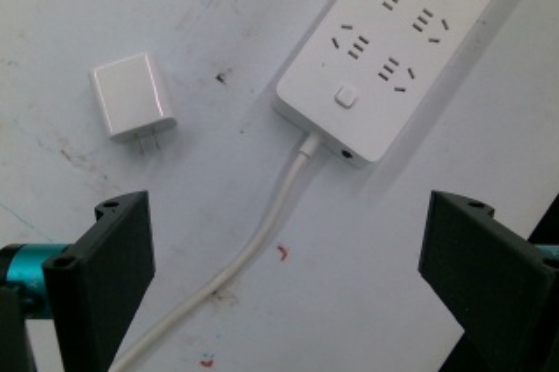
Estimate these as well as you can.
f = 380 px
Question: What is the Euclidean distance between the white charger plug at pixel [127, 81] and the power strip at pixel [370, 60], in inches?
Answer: Straight line: 6.4 in.

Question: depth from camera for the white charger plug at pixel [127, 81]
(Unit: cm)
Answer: 25.2 cm or so.

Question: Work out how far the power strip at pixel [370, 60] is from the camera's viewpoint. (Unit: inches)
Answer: Somewhere near 10.0 in.

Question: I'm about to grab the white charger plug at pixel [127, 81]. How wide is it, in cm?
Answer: The white charger plug at pixel [127, 81]: about 4.3 cm.

